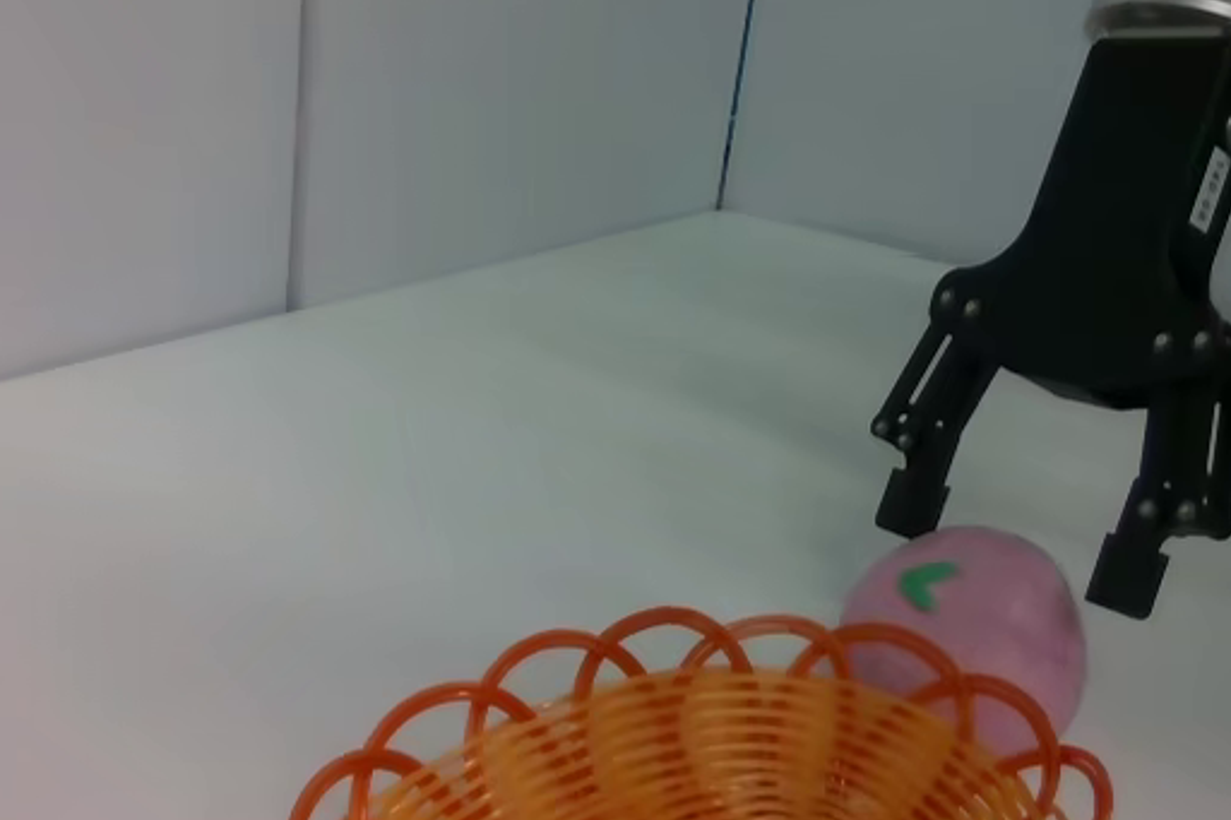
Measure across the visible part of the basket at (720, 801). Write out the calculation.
True size ≈ 16.6 cm
Opposite edges: (316, 777), (1107, 777)
Size in pixels = 1107 - 316 = 791 px
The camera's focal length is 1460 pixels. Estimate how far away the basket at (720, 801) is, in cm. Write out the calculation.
Distance = focal length × true size / size in pixels = 1460 × 16.6 / 791 = 30.6 cm
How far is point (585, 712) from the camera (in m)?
0.324
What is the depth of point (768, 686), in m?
0.343
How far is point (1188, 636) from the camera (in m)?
0.447
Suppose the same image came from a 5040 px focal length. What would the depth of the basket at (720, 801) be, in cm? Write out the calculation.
Distance = focal length × true size / size in pixels = 5040 × 16.6 / 791 = 105.8 cm
